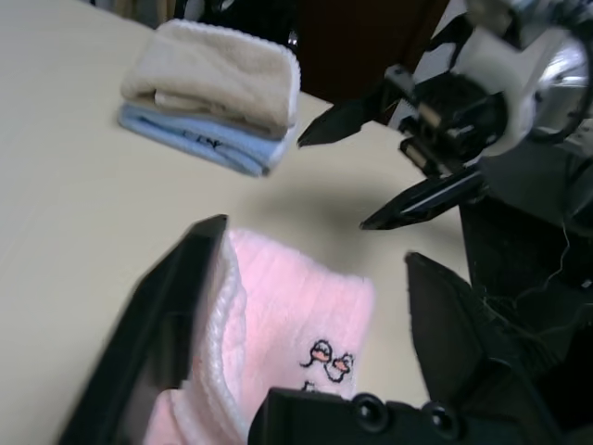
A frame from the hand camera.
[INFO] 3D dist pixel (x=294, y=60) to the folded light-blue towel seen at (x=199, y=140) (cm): 12.7
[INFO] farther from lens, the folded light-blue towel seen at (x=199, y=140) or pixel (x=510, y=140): folded light-blue towel seen at (x=199, y=140)
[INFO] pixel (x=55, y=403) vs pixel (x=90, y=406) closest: pixel (x=90, y=406)
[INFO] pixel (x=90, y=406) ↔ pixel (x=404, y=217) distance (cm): 18.4
